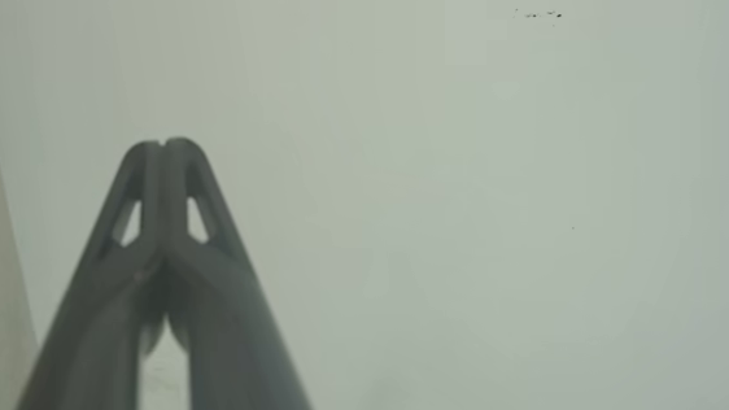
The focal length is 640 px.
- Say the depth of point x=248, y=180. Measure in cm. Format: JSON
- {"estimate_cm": 73.2}
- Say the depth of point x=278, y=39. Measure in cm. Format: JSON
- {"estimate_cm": 62.0}
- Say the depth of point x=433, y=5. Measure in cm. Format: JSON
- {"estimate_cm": 64.3}
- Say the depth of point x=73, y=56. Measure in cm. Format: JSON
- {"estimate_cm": 57.0}
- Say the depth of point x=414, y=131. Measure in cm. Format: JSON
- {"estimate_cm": 74.3}
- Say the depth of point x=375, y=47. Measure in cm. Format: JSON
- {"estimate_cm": 65.7}
